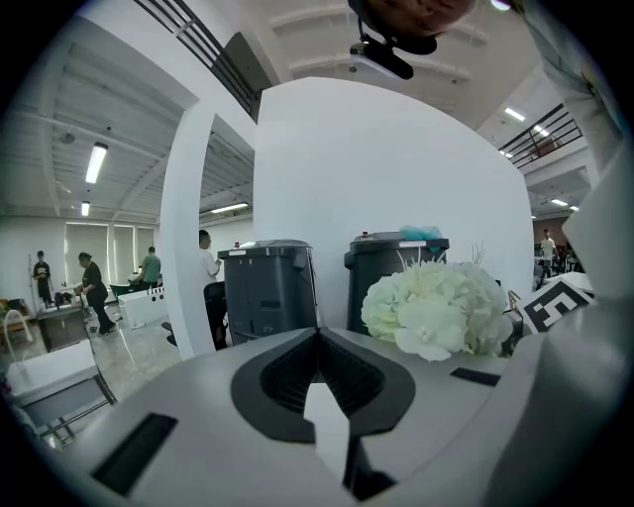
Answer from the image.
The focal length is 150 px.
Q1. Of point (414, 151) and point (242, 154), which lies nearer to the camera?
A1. point (414, 151)

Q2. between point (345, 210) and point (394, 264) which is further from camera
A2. point (345, 210)

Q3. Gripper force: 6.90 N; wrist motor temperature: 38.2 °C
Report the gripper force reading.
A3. The gripper force is 6.90 N.

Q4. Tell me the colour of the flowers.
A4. The flowers are a pale creamy white.

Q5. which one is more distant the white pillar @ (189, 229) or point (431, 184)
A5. point (431, 184)

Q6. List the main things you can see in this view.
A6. Bins, pale flowers, a pillar, people, ceiling lights, railings, a black-and-white marker

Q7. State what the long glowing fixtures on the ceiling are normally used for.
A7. Lighting the room

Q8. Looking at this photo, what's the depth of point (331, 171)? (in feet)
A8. 5.0 feet

